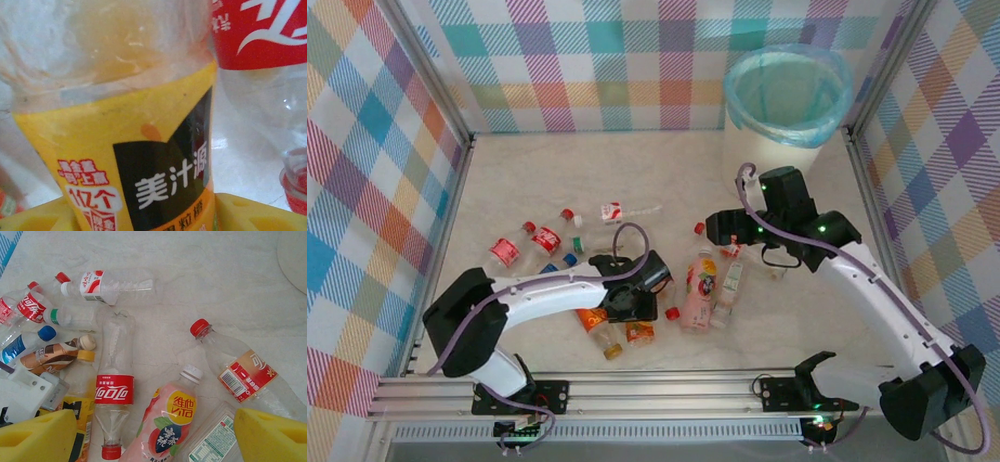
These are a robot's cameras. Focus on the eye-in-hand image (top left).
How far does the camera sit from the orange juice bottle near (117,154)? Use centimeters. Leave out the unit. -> 4.7
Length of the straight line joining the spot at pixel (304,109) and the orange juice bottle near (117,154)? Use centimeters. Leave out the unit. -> 12.4
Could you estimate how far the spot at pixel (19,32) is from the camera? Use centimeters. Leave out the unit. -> 9.1
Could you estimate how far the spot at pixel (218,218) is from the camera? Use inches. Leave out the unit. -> 3.1
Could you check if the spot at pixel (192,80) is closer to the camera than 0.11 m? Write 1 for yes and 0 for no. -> 1
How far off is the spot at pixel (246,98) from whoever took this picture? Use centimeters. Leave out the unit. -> 11.8
